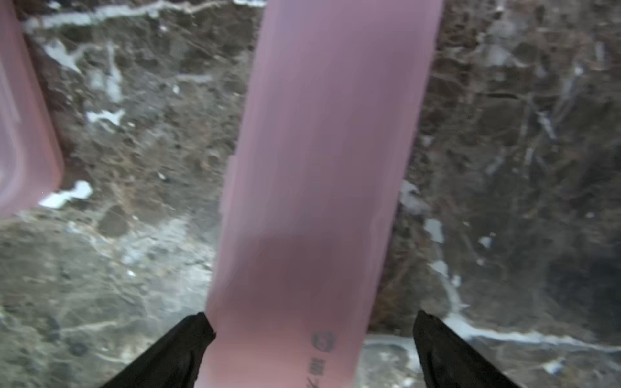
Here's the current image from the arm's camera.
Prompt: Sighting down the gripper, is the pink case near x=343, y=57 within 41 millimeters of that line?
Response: No.

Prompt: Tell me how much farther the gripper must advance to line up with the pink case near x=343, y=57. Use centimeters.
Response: 6.4 centimeters.

